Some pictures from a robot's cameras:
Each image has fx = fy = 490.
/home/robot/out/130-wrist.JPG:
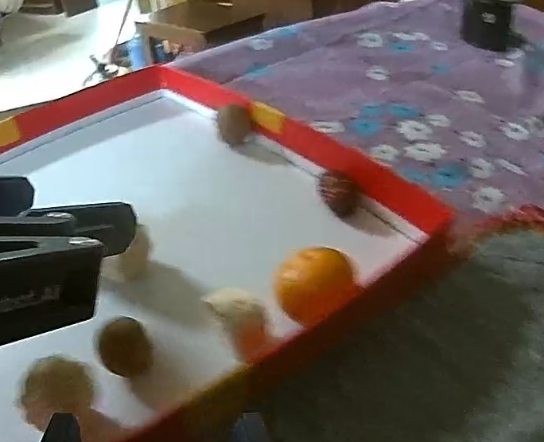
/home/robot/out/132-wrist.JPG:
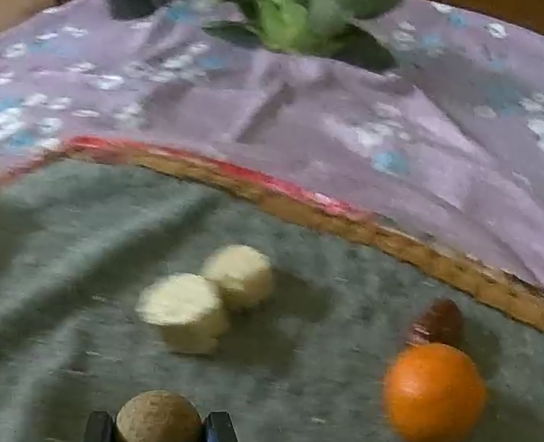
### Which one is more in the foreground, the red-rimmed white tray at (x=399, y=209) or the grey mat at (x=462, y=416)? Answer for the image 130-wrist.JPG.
The grey mat.

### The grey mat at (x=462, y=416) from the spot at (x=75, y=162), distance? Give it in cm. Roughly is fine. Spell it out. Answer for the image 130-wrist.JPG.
Twenty-six centimetres.

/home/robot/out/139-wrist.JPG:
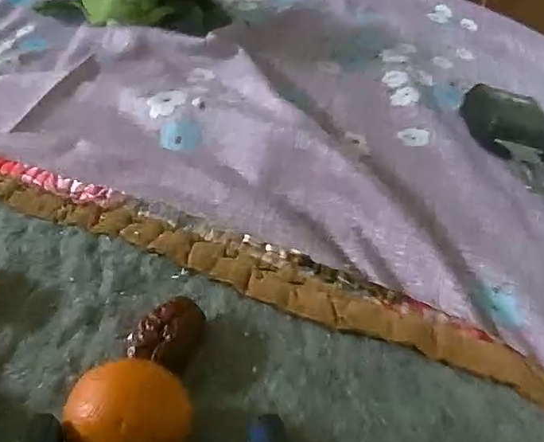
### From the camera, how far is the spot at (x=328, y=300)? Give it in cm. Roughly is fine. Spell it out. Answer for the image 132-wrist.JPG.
Twenty centimetres.

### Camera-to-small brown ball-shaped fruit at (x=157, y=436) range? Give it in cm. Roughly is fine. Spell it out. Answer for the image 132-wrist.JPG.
Ten centimetres.

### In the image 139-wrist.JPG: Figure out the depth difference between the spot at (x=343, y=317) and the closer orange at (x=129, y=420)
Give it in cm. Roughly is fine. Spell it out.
Six centimetres.

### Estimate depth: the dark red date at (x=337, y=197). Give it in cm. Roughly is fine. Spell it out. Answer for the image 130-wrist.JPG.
Twenty-five centimetres.

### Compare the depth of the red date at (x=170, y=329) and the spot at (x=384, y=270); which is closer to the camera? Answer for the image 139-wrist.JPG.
The red date at (x=170, y=329).

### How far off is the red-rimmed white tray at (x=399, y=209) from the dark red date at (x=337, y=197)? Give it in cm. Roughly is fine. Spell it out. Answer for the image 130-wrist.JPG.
Three centimetres.

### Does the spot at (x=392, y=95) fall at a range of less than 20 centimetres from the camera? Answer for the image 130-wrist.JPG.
No.

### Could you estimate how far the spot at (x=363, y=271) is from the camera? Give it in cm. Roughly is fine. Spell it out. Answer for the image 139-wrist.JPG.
Eighteen centimetres.

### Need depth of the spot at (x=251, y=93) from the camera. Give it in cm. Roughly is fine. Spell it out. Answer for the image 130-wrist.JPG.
Thirty-eight centimetres.

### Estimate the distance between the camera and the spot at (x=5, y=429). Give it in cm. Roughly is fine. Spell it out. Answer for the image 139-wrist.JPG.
Twelve centimetres.

